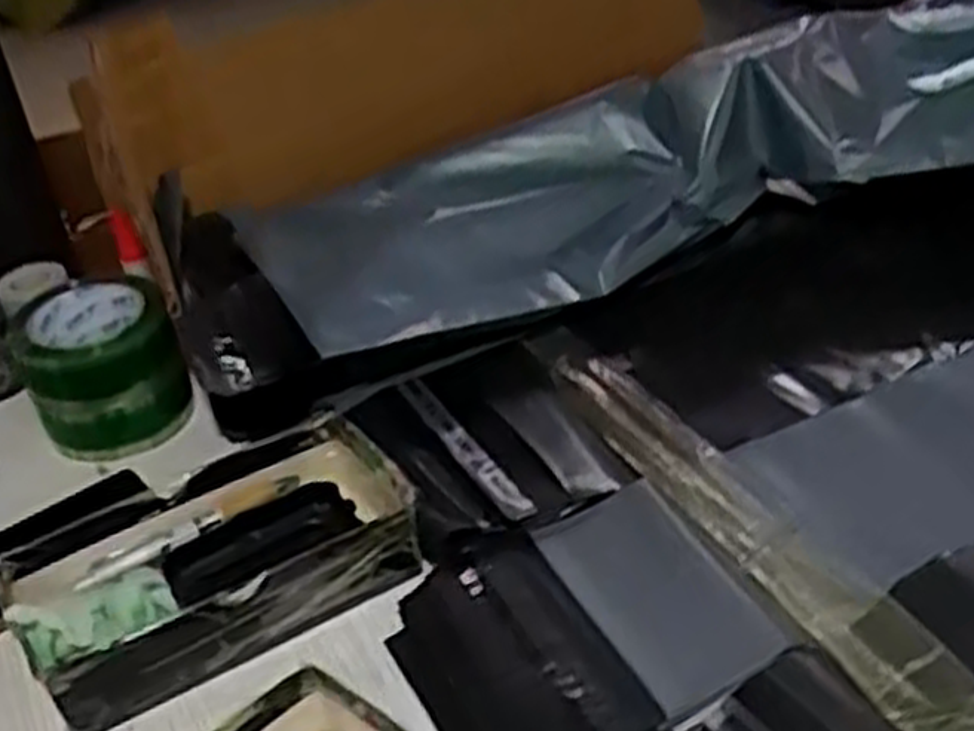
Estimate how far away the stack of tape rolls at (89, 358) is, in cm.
81.7
